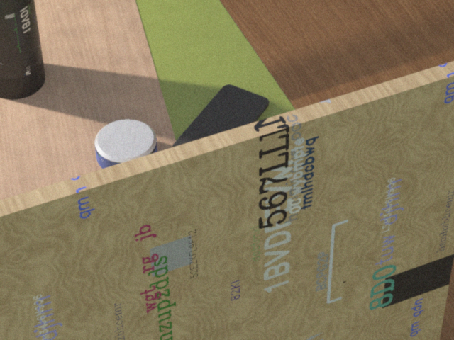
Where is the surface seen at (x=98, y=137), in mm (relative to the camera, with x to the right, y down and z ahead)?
(-177, -44, 1782)

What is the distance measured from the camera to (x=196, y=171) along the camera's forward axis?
4.111 ft

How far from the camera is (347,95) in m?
1.296

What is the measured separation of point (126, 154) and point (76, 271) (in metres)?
0.493

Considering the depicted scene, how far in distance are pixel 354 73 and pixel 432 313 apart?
1.361m

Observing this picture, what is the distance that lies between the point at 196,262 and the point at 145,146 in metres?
0.447

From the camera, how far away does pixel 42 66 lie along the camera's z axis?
1.899 m

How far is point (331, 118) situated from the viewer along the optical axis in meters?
1.282

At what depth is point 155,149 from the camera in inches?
70.09

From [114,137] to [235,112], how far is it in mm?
184

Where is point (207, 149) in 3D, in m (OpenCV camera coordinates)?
(-0.019, -0.019, 1.244)

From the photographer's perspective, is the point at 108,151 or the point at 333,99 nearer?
the point at 333,99

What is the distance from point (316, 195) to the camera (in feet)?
4.441

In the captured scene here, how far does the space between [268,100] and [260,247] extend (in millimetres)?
529

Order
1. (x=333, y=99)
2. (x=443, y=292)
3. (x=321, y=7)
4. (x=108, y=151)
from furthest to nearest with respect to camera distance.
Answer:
(x=321, y=7), (x=108, y=151), (x=443, y=292), (x=333, y=99)

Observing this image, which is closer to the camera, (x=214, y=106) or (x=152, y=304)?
(x=152, y=304)

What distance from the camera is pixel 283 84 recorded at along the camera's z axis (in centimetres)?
288.3

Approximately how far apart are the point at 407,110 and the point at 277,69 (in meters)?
1.607

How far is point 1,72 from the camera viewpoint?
1854 millimetres

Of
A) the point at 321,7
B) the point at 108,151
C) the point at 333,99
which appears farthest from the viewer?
the point at 321,7

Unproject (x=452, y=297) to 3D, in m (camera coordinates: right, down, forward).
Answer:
(0.426, 0.241, 2.455)

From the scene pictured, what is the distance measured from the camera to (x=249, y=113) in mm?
1852
